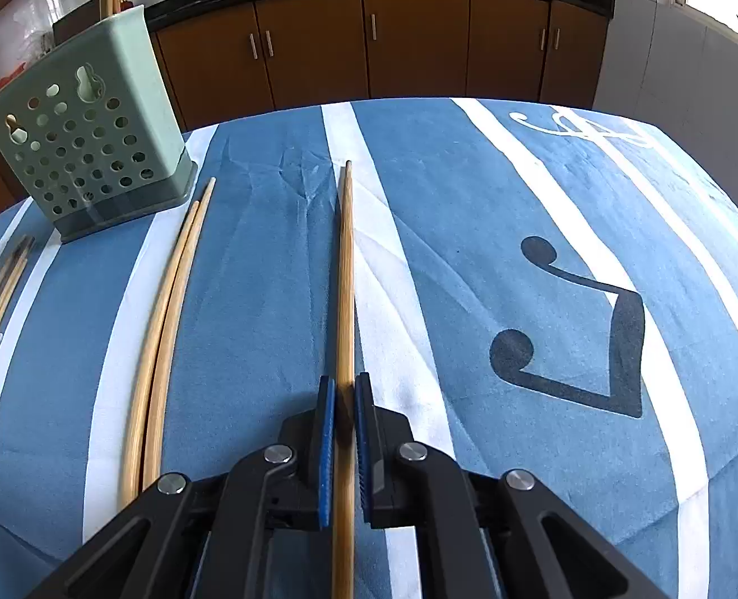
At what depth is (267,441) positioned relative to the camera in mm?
121

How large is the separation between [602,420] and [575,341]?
4.1 centimetres

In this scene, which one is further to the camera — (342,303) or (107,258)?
(107,258)

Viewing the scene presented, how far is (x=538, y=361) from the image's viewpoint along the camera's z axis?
0.454ft

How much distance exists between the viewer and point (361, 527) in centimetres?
10.2

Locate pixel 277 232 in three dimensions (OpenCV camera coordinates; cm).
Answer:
(-5.2, -3.8, 19.1)

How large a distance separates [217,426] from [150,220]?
0.550ft

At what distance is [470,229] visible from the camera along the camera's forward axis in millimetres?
189

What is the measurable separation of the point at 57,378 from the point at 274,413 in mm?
139

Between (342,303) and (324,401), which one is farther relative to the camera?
(342,303)

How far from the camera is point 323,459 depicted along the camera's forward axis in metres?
0.079

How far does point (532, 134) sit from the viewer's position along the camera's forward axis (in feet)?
0.884

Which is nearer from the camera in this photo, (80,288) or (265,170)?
(80,288)

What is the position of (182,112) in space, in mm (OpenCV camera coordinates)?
(-746, -769, 1109)

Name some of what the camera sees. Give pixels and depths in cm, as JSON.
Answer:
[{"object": "holder", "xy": [87, 137], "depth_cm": 15.0}, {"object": "blue tablecloth", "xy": [245, 294], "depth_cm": 16.5}]

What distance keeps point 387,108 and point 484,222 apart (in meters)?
0.177

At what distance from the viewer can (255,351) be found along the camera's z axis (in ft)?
0.477

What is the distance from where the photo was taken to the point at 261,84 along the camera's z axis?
1.114m
